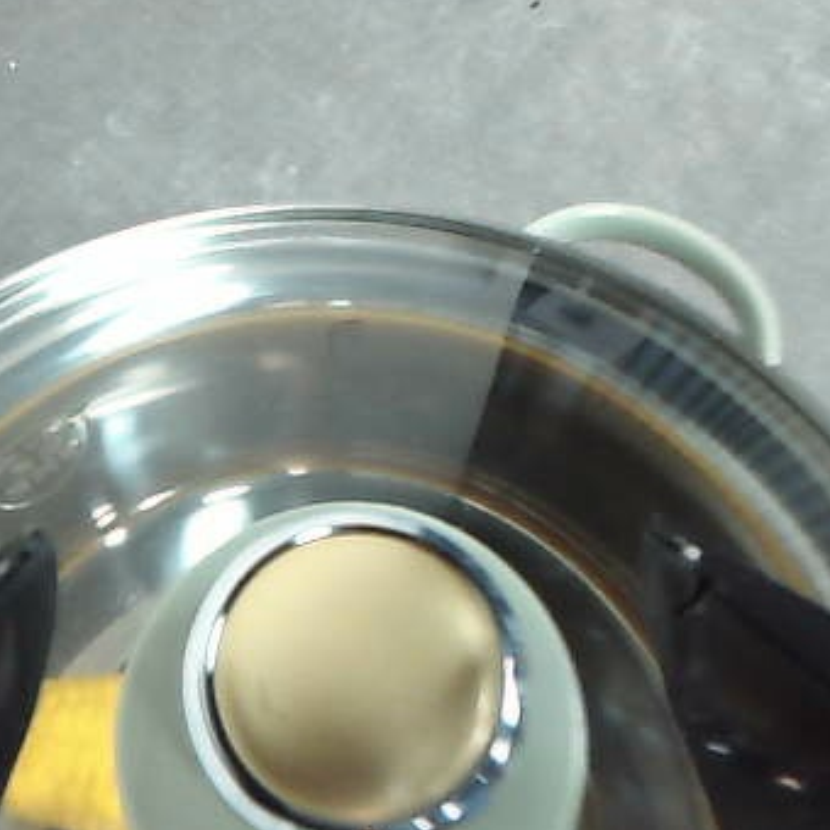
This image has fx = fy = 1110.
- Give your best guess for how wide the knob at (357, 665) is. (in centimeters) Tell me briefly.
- It measures about 3.9 centimetres.
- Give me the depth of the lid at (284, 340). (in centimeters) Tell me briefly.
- The camera is 26.1 centimetres from the lid at (284, 340).
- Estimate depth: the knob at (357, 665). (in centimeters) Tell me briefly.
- The knob at (357, 665) sits about 14.9 centimetres away.
